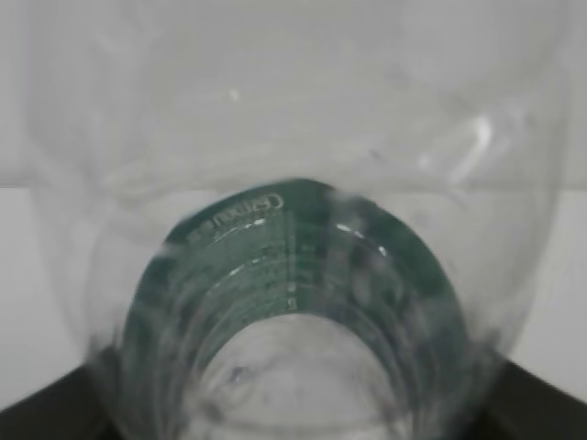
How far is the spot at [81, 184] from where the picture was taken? 40.0 cm
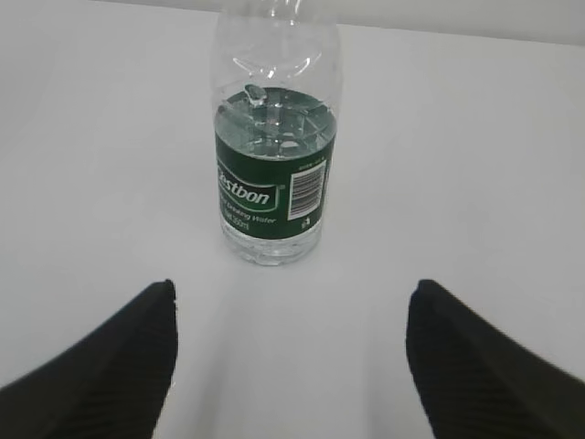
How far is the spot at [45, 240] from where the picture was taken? 26.2 cm
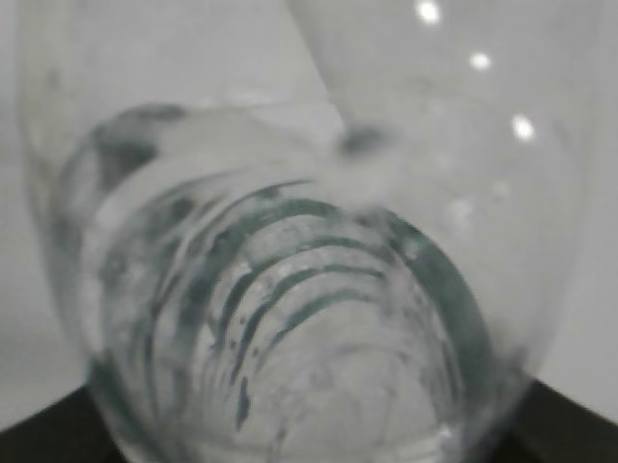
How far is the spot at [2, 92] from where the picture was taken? 23.6 cm
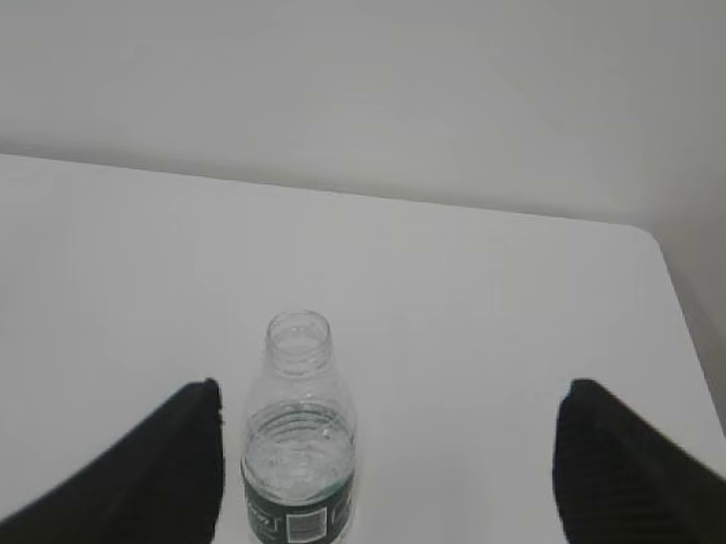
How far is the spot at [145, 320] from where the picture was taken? 53.4 cm
